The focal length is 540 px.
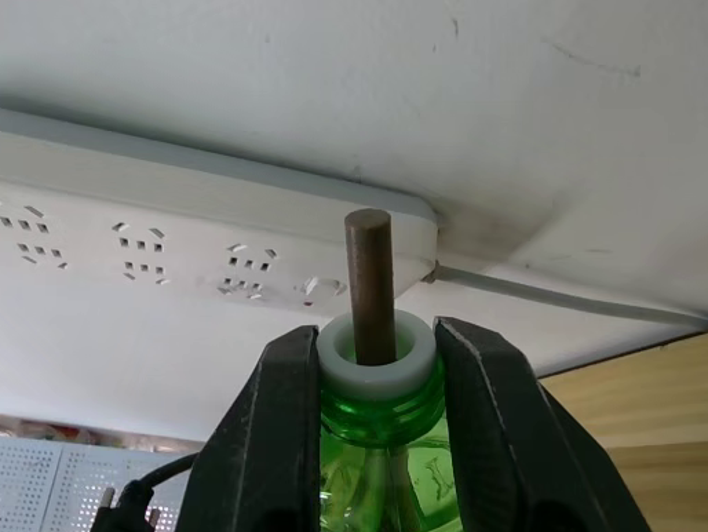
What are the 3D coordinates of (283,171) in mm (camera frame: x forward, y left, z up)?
(194, 26, 34)

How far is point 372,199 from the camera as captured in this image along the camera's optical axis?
19.8cm

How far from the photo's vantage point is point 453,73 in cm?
15.2

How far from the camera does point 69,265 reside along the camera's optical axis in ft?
0.72

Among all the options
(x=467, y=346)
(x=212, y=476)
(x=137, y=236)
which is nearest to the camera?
(x=212, y=476)

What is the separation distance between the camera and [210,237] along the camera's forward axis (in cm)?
19.1

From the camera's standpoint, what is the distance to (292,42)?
0.15 m

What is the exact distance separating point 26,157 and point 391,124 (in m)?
0.12

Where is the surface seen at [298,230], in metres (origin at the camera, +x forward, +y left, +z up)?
(0.189, 0.020, 0.012)

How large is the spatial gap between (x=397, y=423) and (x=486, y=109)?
0.359 ft

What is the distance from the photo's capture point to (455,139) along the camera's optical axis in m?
0.18

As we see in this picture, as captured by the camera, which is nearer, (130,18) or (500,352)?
(500,352)

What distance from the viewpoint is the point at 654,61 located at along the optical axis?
143 mm

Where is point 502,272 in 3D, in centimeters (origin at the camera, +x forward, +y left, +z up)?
(25.7, -7.0, -0.3)

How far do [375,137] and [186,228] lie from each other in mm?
72

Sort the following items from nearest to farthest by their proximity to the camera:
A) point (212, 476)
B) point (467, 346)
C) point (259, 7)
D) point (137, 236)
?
point (212, 476) → point (467, 346) → point (259, 7) → point (137, 236)

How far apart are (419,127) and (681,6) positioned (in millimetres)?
74

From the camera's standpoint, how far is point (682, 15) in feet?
0.43

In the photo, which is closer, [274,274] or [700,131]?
[700,131]

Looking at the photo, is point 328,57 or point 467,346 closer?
point 467,346

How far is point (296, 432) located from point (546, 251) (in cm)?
19.6

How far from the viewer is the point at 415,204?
0.20m

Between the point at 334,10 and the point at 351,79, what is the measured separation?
2.4cm
